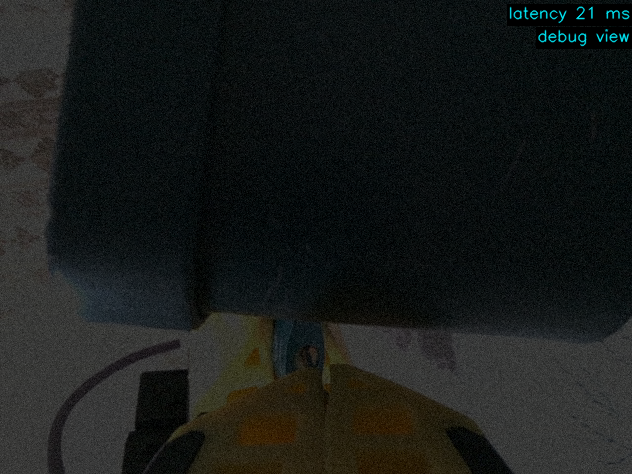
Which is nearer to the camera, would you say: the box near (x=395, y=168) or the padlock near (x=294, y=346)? The box.
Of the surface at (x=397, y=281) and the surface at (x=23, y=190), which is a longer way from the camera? The surface at (x=23, y=190).
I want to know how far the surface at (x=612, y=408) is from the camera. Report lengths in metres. 0.099 m.
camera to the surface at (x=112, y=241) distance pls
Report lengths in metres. 0.054 m.
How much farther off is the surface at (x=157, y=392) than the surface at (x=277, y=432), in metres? 0.094 m.
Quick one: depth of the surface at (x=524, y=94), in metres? 0.054 m.
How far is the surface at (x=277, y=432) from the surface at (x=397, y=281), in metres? 0.038 m.
